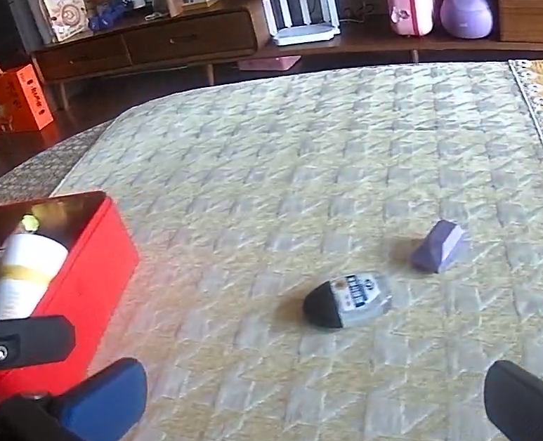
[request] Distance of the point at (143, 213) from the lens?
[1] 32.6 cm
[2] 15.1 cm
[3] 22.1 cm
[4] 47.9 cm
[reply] [4]
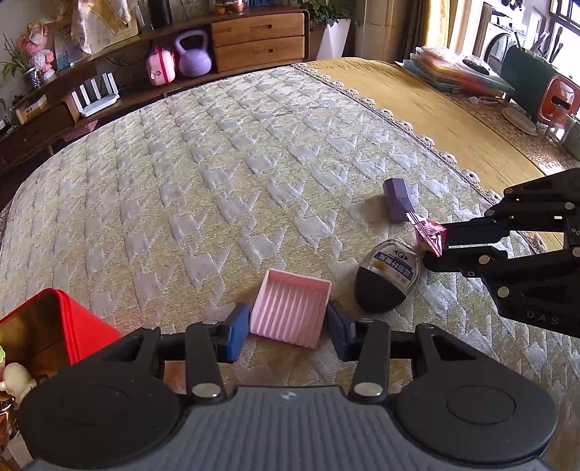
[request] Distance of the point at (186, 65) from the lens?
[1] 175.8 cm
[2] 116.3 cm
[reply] [2]
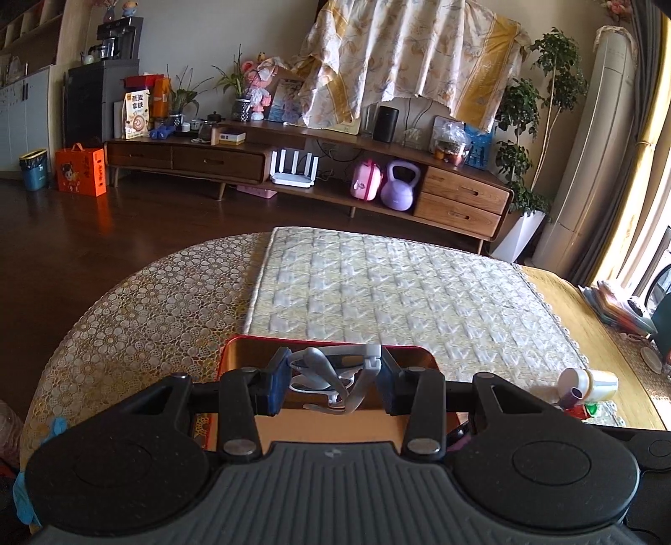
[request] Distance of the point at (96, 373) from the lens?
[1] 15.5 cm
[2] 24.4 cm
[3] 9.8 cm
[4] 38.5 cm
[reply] [2]
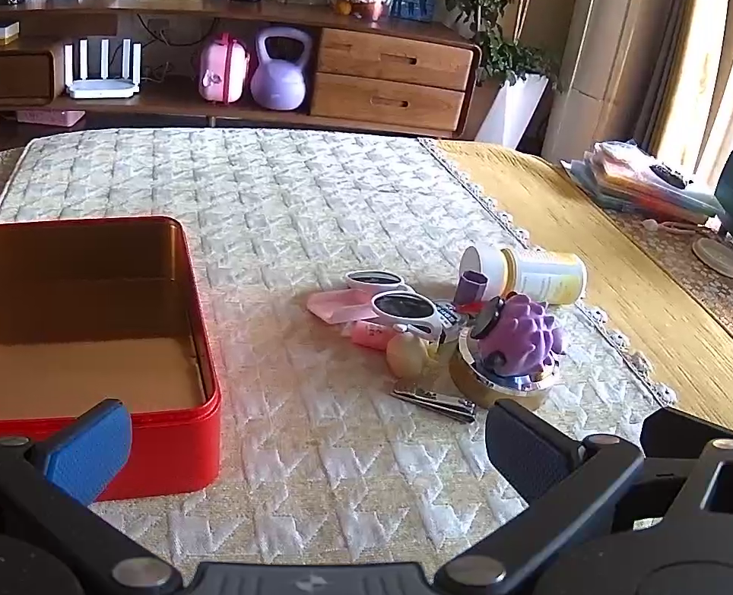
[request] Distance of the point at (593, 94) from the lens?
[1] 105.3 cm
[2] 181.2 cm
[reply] [2]
